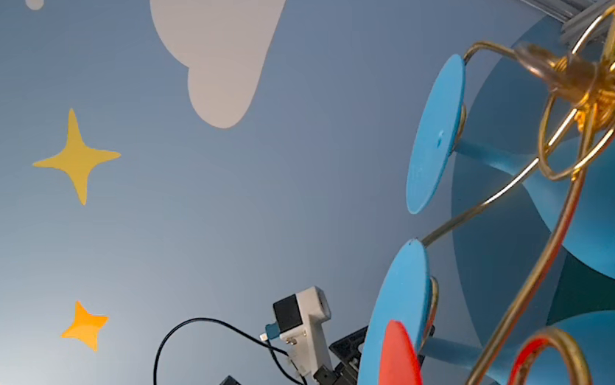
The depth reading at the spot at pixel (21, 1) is 29.6 inches.
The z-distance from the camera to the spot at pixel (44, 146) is 29.6 inches.
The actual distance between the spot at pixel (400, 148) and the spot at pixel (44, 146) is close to 18.4 inches.
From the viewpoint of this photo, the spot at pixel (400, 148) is 29.4 inches away.
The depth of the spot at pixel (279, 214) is 29.5 inches.
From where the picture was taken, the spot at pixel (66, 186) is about 29.6 inches away.
